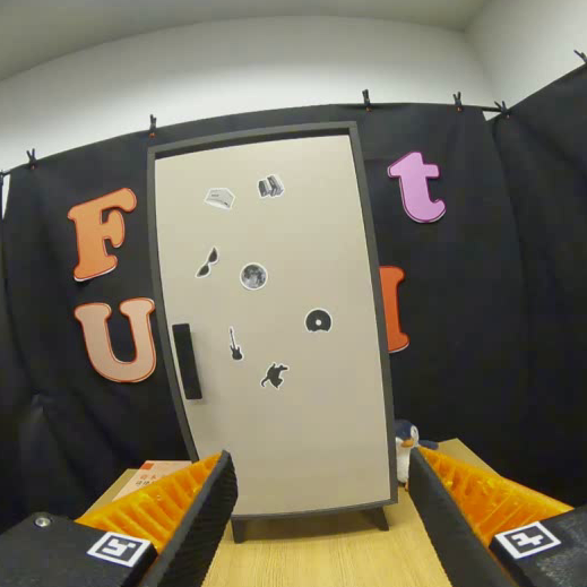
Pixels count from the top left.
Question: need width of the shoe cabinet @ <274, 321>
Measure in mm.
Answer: 350 millimeters.

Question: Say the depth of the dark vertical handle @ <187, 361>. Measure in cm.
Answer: 57.0 centimeters.

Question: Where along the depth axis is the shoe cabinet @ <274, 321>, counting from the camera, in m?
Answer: 0.591 meters.

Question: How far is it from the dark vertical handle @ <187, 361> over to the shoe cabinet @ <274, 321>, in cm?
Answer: 16.1 centimeters.

